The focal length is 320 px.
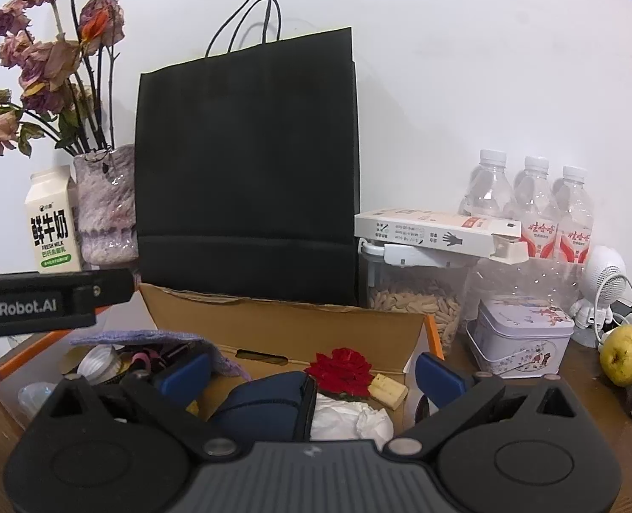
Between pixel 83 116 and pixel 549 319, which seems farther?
pixel 83 116

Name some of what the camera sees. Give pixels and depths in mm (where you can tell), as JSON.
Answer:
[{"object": "soft navy pouch", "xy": [266, 407], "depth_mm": 163}, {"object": "matte black paper bag", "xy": [249, 186], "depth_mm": 290}, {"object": "pale rectangular block", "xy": [387, 388], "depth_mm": 243}, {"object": "clear seed jar", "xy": [415, 305]}]

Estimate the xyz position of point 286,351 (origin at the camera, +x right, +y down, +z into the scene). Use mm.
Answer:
(-30, 96, 310)

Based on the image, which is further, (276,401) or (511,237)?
(511,237)

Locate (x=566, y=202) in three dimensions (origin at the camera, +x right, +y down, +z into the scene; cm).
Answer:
(31.7, -7.6, 30.4)

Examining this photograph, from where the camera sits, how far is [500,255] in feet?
0.77

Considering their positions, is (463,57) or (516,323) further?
(463,57)

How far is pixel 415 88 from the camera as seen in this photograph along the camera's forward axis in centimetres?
33.3

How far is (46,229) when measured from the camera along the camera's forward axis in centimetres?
30.7

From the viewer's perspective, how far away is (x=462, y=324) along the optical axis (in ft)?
1.10

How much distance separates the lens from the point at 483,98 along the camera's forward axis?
317mm

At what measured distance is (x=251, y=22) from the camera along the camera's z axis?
339 millimetres

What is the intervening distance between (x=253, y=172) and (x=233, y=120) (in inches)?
2.27

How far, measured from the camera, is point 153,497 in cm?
3.5

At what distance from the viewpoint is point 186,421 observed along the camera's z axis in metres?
0.06

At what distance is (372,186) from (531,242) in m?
0.21

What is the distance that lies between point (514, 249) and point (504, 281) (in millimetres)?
114

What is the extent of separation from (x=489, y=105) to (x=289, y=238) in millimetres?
298
